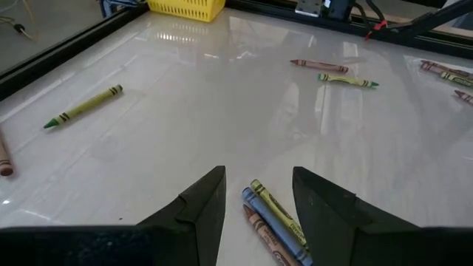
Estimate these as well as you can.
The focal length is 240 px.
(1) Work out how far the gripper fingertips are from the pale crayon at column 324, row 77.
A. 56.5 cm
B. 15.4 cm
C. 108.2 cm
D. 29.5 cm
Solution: D
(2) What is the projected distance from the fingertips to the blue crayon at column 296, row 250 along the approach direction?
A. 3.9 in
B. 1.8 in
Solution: B
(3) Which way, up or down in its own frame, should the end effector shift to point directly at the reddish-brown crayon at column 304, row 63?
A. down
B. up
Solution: B
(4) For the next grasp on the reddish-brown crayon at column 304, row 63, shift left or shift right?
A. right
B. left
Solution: A
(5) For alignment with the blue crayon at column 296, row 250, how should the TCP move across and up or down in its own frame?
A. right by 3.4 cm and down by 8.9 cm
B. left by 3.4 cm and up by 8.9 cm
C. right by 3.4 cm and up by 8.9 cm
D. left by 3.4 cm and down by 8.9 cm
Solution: A
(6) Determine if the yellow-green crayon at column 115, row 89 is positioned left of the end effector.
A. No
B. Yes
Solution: B
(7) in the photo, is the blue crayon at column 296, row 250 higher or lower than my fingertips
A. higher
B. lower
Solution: B
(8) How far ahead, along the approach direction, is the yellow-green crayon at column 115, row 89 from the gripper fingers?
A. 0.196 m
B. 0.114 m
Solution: A
